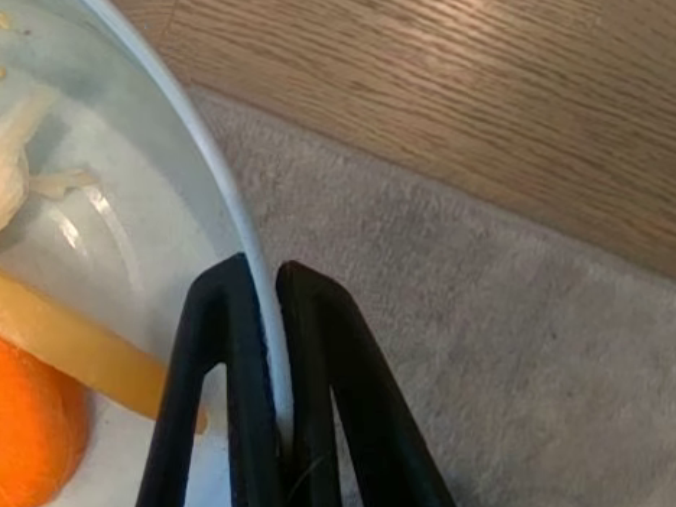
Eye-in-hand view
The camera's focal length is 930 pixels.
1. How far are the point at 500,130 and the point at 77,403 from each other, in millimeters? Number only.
672
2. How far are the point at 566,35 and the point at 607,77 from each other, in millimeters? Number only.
46
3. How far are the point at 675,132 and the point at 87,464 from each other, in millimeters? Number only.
710
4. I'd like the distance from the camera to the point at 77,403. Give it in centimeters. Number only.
14.9
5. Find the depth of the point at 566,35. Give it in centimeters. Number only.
77.8
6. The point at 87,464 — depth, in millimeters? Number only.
155
